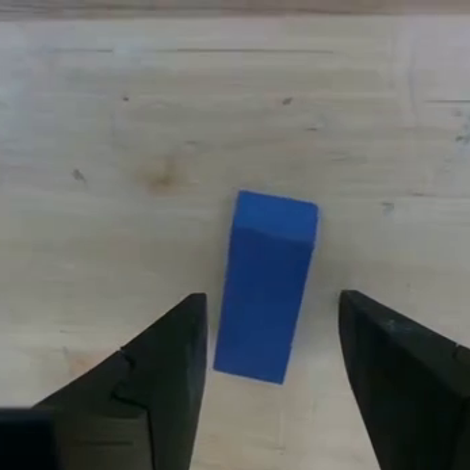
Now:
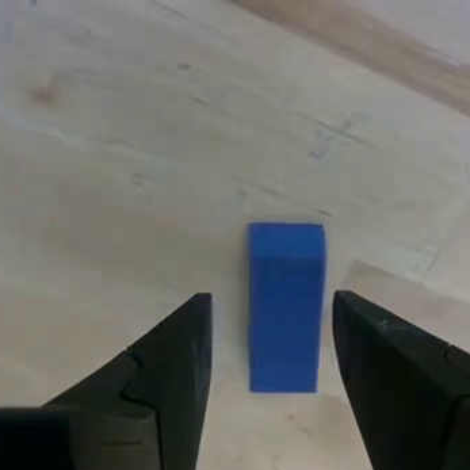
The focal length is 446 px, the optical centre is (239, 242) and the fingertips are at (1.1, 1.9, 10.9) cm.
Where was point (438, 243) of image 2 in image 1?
out of view
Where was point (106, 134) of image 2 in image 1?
[230, 196]
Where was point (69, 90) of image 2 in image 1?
[184, 166]
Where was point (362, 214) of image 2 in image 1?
out of view
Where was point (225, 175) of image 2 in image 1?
[362, 193]
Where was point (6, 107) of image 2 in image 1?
[131, 204]
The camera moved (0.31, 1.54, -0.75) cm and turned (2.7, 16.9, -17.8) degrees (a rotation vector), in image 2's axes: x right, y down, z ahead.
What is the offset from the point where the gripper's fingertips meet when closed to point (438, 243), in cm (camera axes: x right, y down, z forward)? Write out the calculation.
In image 1: out of view, so can't triangulate
Depth ≈ 12.0 cm
Right of the camera = (x - centre x) * depth / focal length = (438 - 239) * 12.0 / 446 = 5.4 cm
Down from the camera = (y - centre y) * depth / focal length = (243 - 242) * 12.0 / 446 = 0.0 cm
Offset = (right, down, depth) - fingertips = (5.4, 0.0, 12.0) - (1.1, 1.9, 10.9) = (4.3, -1.9, 1.1) cm
Between the fingers? no
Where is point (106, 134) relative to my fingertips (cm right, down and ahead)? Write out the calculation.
In image 1: (230, 196)
Lens distortion: small
Without the rotation = (230, 196) rotated by (-2.7, -16.9, 17.8) degrees = (108, 194)
Parallax in y = 194 - 134 = 60 px
Pixels from centre = 194 - 242 = -48 px
Depth = (focal length * move down - pixels from centre * move ahead) / parallax = (446 * 1.54 - (-48) * (-0.75)) / 60 = (686.84 - 36) / 60 = 650.84 / 60 = 10.8 cm
Right of the camera = (x - centre x) * depth / focal length = (106 - 239) * 10.8 / 446 = -3.2 cm
Down from the camera = (y - centre y) * depth / focal length = (134 - 242) * 10.8 / 446 = -2.6 cm
Offset = (right, down, depth) - fingertips = (-3.2, -2.6, 10.8) - (1.1, 1.9, 10.9) = (-4.3, -4.5, -0.1) cm
Between the fingers? no
